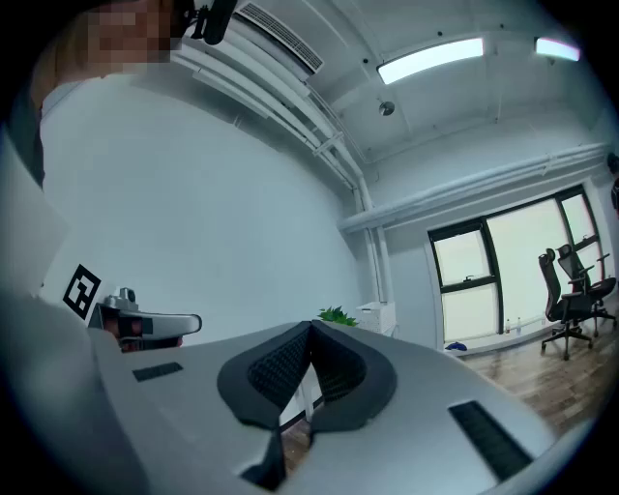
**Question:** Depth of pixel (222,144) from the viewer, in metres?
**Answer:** 0.95 m.

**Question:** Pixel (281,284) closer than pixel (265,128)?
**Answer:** Yes.

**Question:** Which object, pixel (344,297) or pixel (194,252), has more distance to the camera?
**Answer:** Pixel (344,297).

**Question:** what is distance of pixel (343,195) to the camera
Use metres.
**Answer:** 2.51 m.

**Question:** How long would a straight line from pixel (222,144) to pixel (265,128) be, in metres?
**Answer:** 0.72 m.

